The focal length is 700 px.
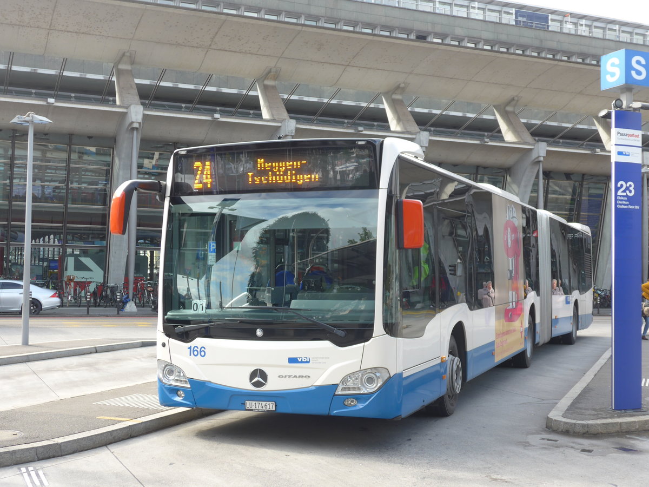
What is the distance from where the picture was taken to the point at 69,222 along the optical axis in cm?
3259

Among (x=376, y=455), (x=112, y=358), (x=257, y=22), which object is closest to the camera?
(x=376, y=455)

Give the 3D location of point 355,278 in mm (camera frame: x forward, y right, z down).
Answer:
(6477, 284, 329)

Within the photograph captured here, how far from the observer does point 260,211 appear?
22.4ft

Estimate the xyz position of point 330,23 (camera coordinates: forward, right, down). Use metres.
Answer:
(30.39, 0.27, -9.58)

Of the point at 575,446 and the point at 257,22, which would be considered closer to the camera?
the point at 575,446

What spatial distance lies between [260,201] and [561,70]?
30.6 m

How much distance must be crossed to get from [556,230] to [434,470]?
442 inches

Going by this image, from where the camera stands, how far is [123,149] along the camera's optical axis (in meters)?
30.0

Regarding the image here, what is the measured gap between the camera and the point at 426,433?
24.5 ft

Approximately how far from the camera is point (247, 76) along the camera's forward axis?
1220 inches

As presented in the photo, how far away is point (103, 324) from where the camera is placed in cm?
2209

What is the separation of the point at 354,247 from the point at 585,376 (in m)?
6.32

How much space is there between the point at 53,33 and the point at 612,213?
24726 mm

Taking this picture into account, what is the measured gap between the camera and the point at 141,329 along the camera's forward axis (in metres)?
20.5

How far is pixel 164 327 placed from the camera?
23.1 ft

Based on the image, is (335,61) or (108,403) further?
(335,61)

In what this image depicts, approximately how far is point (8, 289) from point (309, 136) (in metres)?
14.2

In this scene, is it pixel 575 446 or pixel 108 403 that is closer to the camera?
pixel 575 446

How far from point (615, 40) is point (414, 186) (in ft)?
109

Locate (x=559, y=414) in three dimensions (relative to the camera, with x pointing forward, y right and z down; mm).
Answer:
(8016, 2702, 1962)

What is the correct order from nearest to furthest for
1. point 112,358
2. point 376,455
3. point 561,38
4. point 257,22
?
point 376,455, point 112,358, point 257,22, point 561,38

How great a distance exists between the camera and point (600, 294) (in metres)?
38.9
